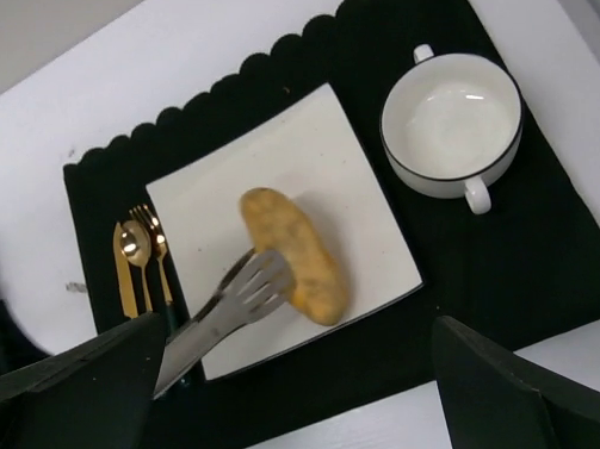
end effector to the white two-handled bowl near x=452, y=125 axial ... 266 mm
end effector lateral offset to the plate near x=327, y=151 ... right: 16 mm
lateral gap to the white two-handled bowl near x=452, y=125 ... right: 122 mm
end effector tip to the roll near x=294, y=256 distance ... 238 mm
